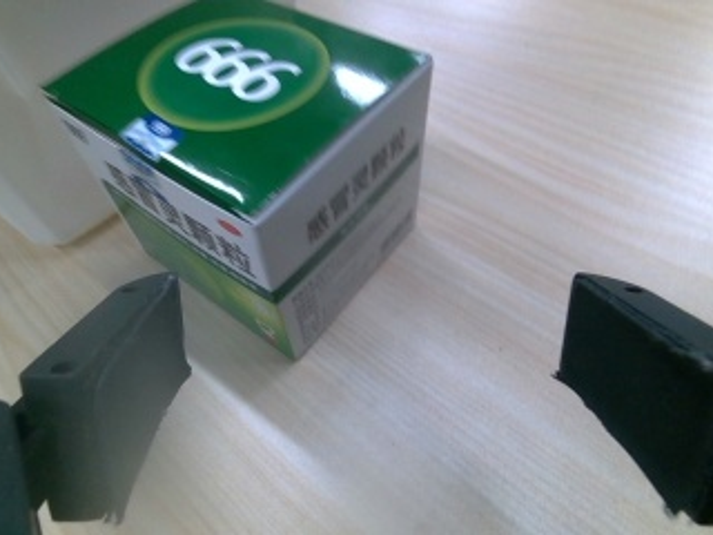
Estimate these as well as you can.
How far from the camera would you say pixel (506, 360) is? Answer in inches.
6.4 inches
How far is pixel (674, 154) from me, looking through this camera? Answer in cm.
21.2 centimetres
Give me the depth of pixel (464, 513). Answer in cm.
13.6 centimetres
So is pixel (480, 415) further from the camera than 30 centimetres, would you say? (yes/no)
No
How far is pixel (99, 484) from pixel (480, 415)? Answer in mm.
114 millimetres
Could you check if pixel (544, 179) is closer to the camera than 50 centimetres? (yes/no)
Yes
